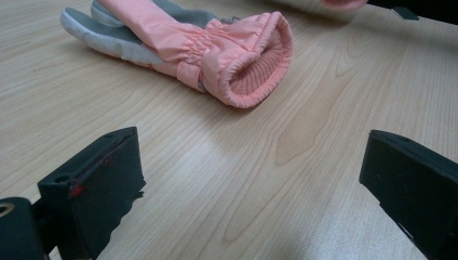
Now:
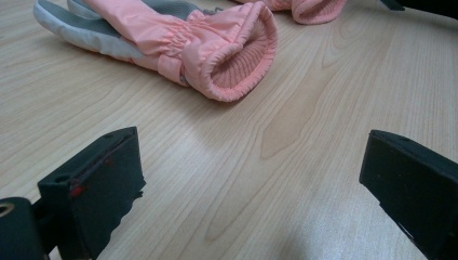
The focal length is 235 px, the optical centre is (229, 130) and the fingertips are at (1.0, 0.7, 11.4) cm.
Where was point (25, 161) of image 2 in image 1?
[52, 161]
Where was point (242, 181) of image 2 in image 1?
[258, 185]
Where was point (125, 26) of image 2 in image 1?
[148, 34]
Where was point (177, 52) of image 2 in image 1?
[196, 59]
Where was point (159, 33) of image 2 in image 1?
[179, 41]
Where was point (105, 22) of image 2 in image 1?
[127, 29]
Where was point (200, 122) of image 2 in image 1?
[217, 128]
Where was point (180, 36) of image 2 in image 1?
[200, 44]
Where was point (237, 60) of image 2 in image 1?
[253, 68]
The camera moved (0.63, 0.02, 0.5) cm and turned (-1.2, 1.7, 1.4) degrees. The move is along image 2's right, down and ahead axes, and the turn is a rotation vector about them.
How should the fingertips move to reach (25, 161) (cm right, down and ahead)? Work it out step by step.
Same point in image 1: (52, 161)
Lens distortion: small
Corrected for the turn = (52, 161) rotated by (1.2, -1.7, -1.4) degrees = (42, 161)
Shift in x = 42 - 25 = 17 px
Pixels from centre = 42 - 229 = -187 px
Depth = (focal length * move right - pixels from centre * move ahead) / shift = (235 * 0.63 - (-187) * 0.5) / 17 = (148.05 - (-93.5)) / 17 = 241.55 / 17 = 14.2 cm
Right of the camera = (x - centre x) * depth / focal length = (25 - 229) * 14.2 / 235 = -12.3 cm
Down from the camera = (y - centre y) * depth / focal length = (161 - 130) * 14.2 / 235 = 1.9 cm
Offset = (right, down, depth) - fingertips = (-12.3, 1.9, 14.2) - (1.0, 0.7, 11.4) = (-13.3, 1.2, 2.8) cm
Between the fingers? no
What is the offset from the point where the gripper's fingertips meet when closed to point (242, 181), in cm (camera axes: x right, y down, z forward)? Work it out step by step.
Same point in image 1: (258, 185)
Lens distortion: small
Corrected for the turn = (258, 185) rotated by (1.2, -1.7, -1.4) degrees = (252, 179)
Shift in x = 252 - 242 = 10 px
Pixels from centre = 252 - 229 = 23 px
Depth = (focal length * move right - pixels from centre * move ahead) / shift = (235 * 0.63 - 23 * 0.5) / 10 = (148.05 - 11.5) / 10 = 136.55 / 10 = 13.7 cm
Right of the camera = (x - centre x) * depth / focal length = (242 - 229) * 13.7 / 235 = 0.8 cm
Down from the camera = (y - centre y) * depth / focal length = (181 - 130) * 13.7 / 235 = 3.0 cm
Offset = (right, down, depth) - fingertips = (0.8, 3.0, 13.7) - (1.0, 0.7, 11.4) = (-0.2, 2.3, 2.3) cm
Between the fingers? no
